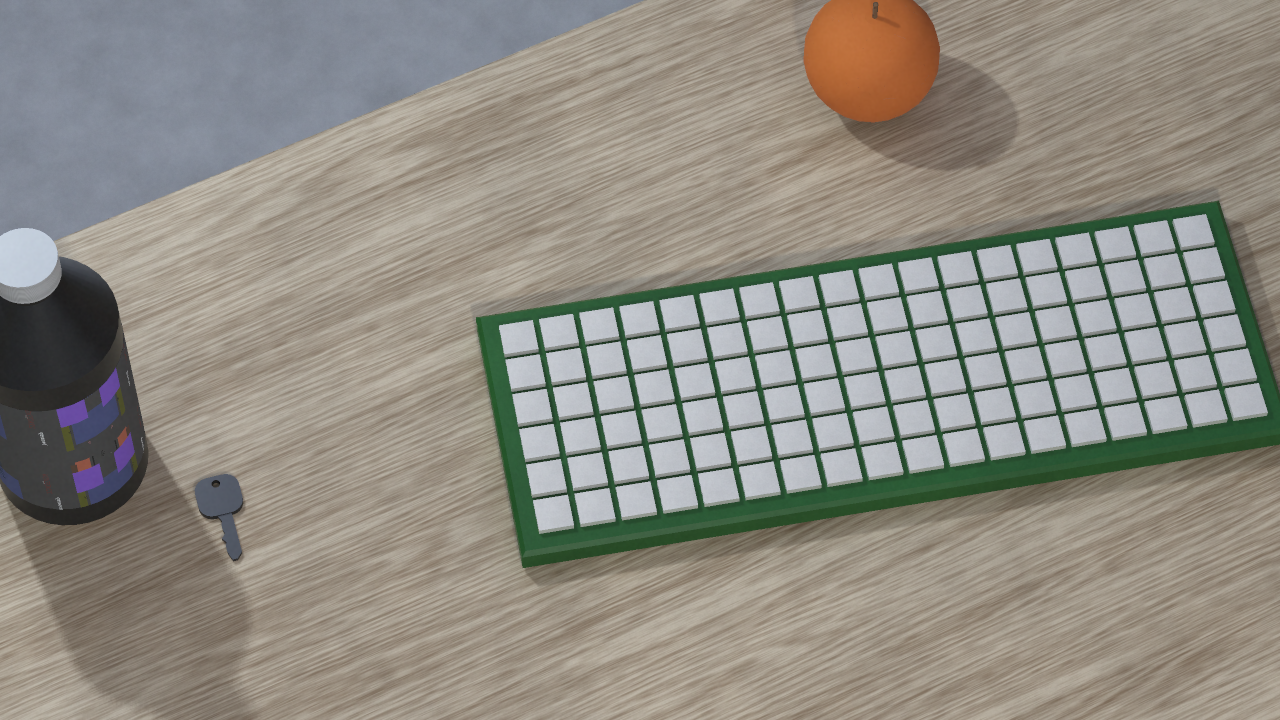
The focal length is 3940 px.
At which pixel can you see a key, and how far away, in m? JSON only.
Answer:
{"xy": [222, 507], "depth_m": 1.797}

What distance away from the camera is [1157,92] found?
6.301 feet

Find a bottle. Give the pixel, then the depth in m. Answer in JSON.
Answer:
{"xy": [64, 388], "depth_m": 1.698}

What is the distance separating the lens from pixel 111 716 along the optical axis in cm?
174.5

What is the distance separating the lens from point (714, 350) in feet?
5.984

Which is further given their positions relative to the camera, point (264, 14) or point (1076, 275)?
point (264, 14)

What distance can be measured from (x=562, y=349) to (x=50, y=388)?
256 millimetres

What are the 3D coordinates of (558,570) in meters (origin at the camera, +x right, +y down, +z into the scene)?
(-0.037, 0.095, 1.783)

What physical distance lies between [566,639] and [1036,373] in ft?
0.827

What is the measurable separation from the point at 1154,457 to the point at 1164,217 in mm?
129

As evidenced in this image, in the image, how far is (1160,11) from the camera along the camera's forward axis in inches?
76.62

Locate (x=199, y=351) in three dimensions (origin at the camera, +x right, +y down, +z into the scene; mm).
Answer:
(-206, -4, 1844)

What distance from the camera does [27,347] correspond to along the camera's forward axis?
5.530ft

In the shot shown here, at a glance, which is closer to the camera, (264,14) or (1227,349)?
(1227,349)

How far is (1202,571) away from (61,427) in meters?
0.515

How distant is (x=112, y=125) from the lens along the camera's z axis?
10.037 feet

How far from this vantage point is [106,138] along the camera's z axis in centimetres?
305.3

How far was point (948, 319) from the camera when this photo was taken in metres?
1.836
